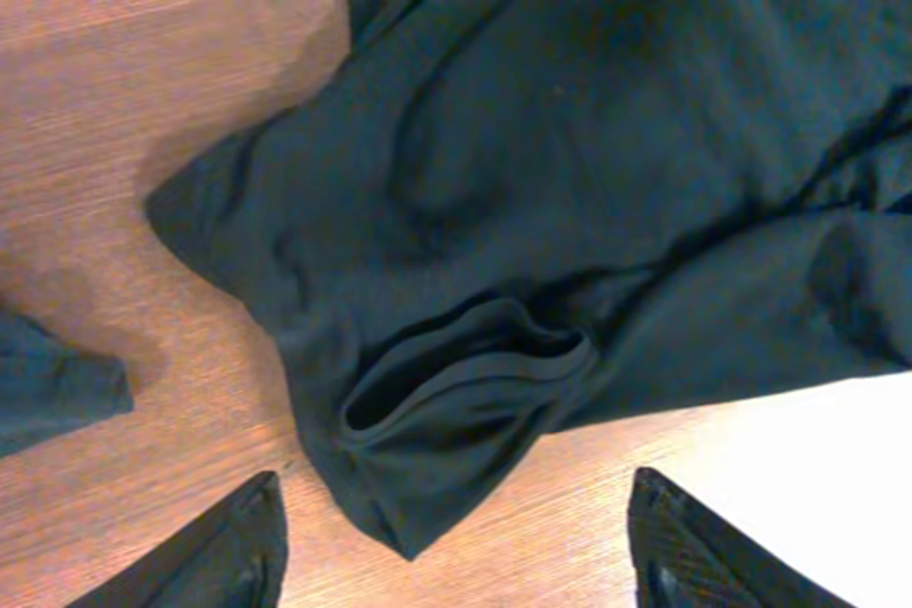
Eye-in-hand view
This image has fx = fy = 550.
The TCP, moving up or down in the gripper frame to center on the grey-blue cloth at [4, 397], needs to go 76 millimetres down.
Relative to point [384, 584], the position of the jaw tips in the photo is higher.
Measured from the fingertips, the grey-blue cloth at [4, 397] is 260 millimetres away.
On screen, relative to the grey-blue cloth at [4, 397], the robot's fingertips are lower.
